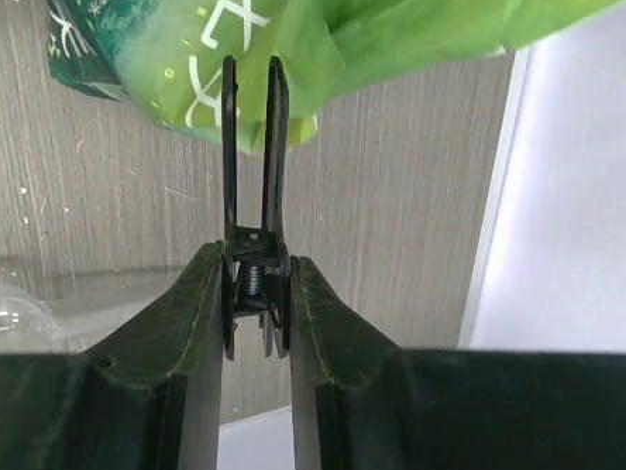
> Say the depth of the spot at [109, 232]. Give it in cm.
Roughly 38.9 centimetres.
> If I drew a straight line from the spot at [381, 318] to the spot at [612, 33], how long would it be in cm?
Roughly 32.5 centimetres.
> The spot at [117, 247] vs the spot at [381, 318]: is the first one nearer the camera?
Yep.
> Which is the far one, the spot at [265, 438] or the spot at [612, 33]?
The spot at [265, 438].
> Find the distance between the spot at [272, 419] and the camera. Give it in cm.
Roughly 55.2 centimetres.
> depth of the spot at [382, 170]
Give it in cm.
Roughly 48.7 centimetres.
